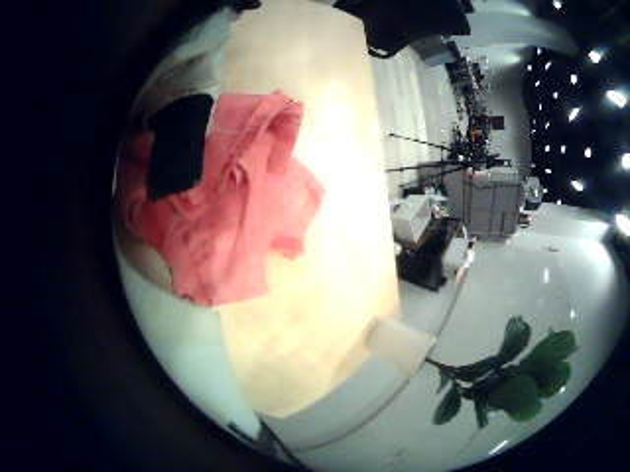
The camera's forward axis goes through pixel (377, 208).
Out of the surface at (x=317, y=85) and the surface at (x=455, y=103), which is closer in?
surface at (x=317, y=85)
From where this photo was taken, how far away is the surface at (x=398, y=111)? I need it in feet.
5.5
Distance of the surface at (x=461, y=299) from the lens? I need it in feet.
3.4
Which one's nearer, the surface at (x=493, y=303) or the surface at (x=485, y=242)?
surface at (x=493, y=303)
Report the point-to-point distance between the surface at (x=317, y=85) and the surface at (x=400, y=294). I need it in feet.
5.0
Where along the depth axis is the surface at (x=400, y=294), counting from the camera? I need it in feet.
4.2
how far away is the surface at (x=461, y=299) from the surface at (x=455, y=103)
I need it in feet.
18.4
What's the length of the vector from the surface at (x=493, y=303) to the surface at (x=398, y=111)? I need it in feet.
7.6
